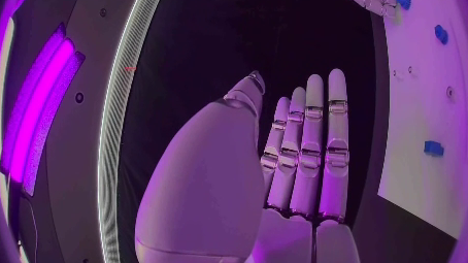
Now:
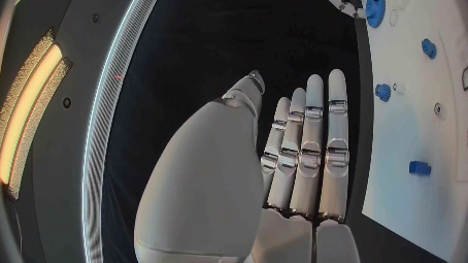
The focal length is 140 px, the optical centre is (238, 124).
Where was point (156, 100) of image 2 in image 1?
[167, 89]
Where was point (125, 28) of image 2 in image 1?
[133, 20]
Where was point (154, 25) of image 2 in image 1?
[162, 15]
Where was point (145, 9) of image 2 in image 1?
[153, 0]
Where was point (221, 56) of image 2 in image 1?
[232, 43]
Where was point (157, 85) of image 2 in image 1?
[168, 74]
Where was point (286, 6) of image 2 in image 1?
out of view
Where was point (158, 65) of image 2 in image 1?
[168, 55]
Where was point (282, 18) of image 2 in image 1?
[294, 4]
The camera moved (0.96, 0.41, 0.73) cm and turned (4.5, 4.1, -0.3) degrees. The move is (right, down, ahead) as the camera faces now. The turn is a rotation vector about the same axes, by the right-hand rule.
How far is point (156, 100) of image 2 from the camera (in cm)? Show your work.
In image 1: (167, 89)
Lens distortion: too large to triangulate
Estimated depth: about 78.2 cm
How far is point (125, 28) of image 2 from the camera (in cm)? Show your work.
In image 1: (133, 20)
Lens distortion: too large to triangulate
Estimated depth: about 94.4 cm
